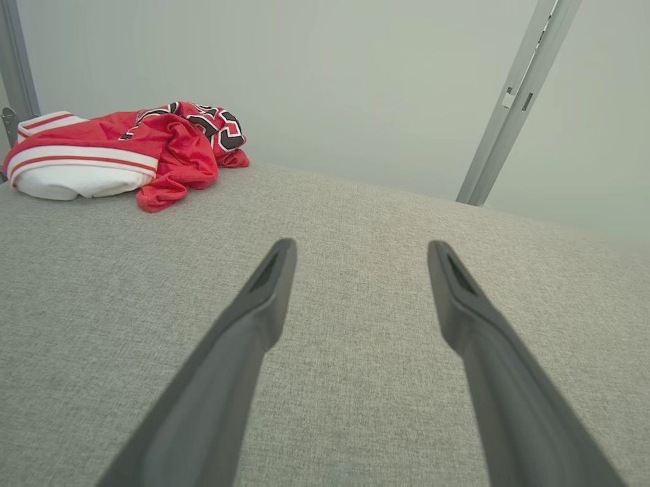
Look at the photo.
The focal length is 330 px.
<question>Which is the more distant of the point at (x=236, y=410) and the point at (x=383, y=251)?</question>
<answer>It would be the point at (x=383, y=251).</answer>
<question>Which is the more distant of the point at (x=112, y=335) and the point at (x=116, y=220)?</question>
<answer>It would be the point at (x=116, y=220).</answer>
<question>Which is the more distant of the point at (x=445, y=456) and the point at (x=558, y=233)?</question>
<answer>It would be the point at (x=558, y=233).</answer>
